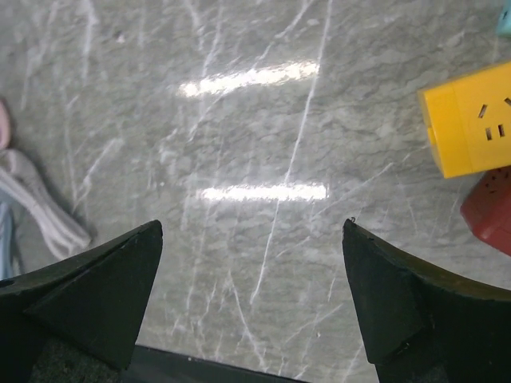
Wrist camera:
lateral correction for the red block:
Right
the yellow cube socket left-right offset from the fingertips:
Right: 0.127 m
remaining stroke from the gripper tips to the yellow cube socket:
0.075 m
